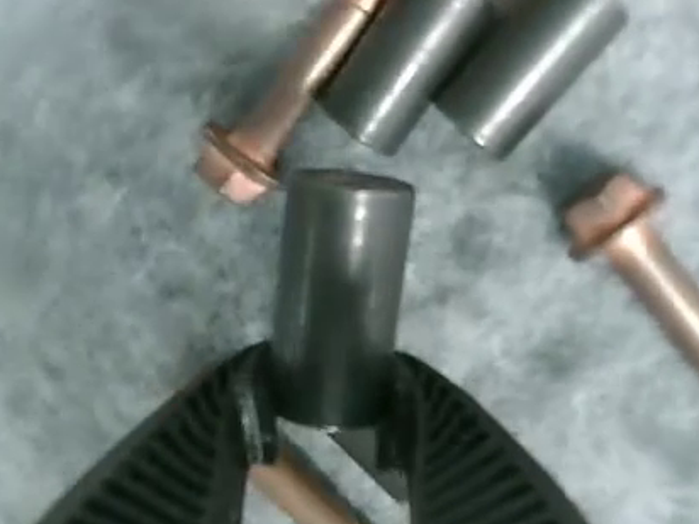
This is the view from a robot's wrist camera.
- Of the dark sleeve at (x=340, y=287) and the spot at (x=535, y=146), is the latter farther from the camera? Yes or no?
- yes
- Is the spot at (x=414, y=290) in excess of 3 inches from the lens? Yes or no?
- yes
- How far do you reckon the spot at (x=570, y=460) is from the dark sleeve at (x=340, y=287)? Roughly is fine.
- 7 centimetres
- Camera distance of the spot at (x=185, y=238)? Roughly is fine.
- 17 centimetres
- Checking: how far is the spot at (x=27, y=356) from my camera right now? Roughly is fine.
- 18 centimetres
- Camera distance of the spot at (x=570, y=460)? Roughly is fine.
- 15 centimetres
